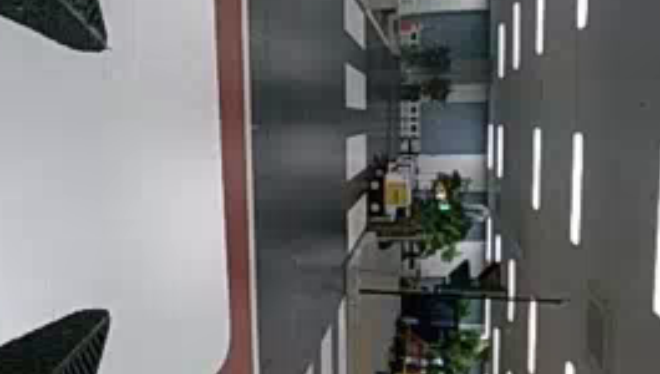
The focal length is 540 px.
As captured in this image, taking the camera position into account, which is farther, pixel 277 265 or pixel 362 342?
pixel 362 342

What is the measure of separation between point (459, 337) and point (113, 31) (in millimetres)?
13427

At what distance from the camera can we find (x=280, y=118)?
3.876 metres

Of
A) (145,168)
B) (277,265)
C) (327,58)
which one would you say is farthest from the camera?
(327,58)

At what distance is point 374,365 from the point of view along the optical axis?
951.3 cm

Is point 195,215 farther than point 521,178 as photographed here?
No

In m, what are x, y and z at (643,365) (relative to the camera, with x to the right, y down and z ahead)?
(2.471, 1.405, 4.309)

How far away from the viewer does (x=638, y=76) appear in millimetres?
4427

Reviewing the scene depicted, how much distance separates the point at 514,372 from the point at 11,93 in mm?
11165

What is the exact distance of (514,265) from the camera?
1094.7 centimetres

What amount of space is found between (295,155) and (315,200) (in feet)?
2.771

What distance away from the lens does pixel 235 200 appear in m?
2.999

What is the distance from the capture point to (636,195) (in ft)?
14.836

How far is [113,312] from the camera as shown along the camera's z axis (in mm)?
463

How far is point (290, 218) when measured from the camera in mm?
4174

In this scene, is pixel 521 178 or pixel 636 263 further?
pixel 521 178

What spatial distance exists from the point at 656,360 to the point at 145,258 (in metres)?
4.605

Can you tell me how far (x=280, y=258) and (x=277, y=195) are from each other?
45.6 cm

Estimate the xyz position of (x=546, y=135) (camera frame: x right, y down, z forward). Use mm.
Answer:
(3178, -754, 7990)

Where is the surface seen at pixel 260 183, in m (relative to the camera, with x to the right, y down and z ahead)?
(-0.448, -0.025, 3.448)

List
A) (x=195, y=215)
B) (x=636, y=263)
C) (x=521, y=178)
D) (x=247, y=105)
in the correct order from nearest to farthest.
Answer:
(x=195, y=215) → (x=247, y=105) → (x=636, y=263) → (x=521, y=178)

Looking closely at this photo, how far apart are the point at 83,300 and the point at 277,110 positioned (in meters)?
3.459

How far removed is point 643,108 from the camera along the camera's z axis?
4.346 m
